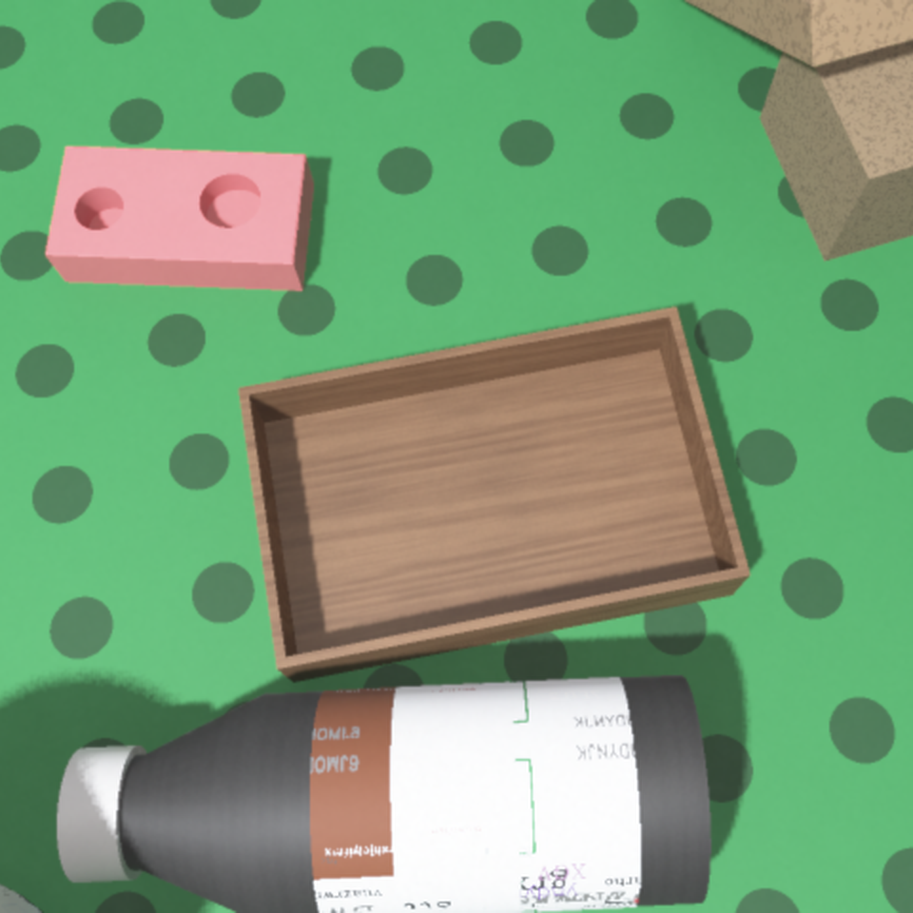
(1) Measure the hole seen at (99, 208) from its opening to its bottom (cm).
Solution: 1 cm
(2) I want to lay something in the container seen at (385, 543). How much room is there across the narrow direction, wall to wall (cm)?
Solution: 7 cm
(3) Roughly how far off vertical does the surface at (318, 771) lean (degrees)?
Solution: 77°
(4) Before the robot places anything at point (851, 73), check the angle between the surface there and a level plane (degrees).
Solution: 0°
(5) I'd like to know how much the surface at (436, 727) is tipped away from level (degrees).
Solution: 33°
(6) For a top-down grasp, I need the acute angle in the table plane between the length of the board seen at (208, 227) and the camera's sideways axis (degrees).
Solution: 3°
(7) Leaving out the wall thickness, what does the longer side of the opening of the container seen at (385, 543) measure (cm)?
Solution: 11 cm
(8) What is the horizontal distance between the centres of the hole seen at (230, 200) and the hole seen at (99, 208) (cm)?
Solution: 4 cm
